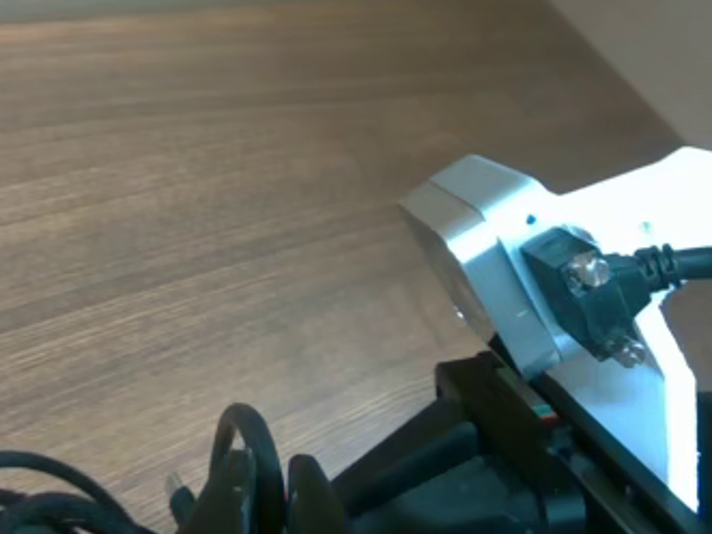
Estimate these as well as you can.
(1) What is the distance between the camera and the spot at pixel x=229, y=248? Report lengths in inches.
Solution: Approximately 17.4 inches.
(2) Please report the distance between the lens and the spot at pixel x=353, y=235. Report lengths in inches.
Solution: Approximately 19.7 inches.
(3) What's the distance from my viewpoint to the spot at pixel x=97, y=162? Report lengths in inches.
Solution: Approximately 17.1 inches.
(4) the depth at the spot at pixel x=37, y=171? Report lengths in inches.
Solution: Approximately 16.1 inches.
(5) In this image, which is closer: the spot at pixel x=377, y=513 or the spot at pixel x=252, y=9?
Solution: The spot at pixel x=377, y=513.
